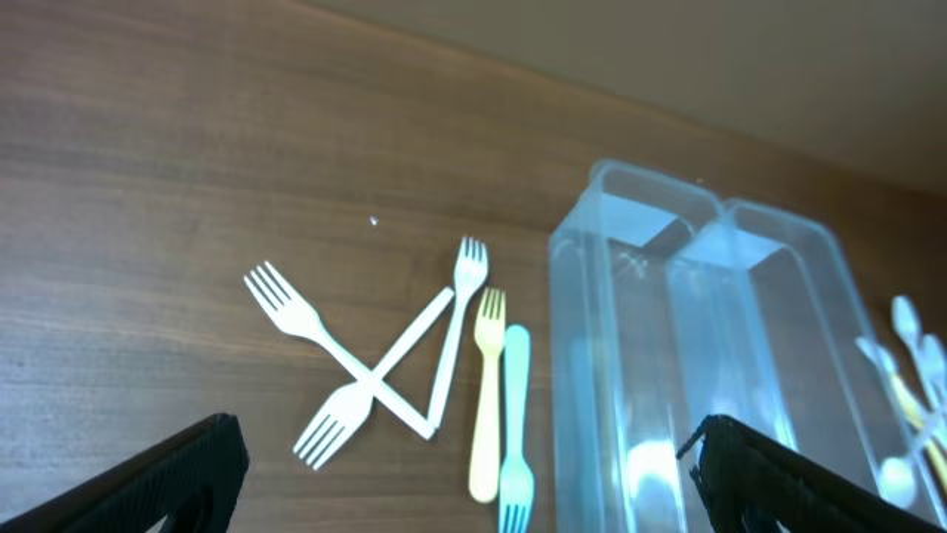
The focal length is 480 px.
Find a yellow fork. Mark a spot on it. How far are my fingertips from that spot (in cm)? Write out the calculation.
Where the fingertips would meet: pixel (469, 437), depth ≈ 9.5 cm
Yellow fork: pixel (487, 391), depth ≈ 36.2 cm
Forward = object depth − fingertip depth = 36.2 − 9.5 = 26.7 cm
Right of the fingertips ≈ 1.1 cm
Down from the fingertips ≈ 6.0 cm
Distance = √(forward² + right² + down²) = √(26.7² + 1.1² + 6.0²) = 27.4 cm
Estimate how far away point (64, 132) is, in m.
0.352
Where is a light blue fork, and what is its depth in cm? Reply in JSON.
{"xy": [517, 400], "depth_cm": 37.1}
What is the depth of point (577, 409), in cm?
37.4
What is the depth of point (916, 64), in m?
0.576
